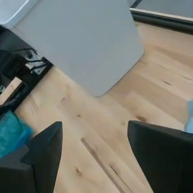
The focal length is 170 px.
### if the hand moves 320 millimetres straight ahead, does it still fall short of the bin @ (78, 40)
No

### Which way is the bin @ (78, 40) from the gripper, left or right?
Left

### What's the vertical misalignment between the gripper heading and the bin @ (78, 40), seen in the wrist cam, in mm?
43 millimetres up

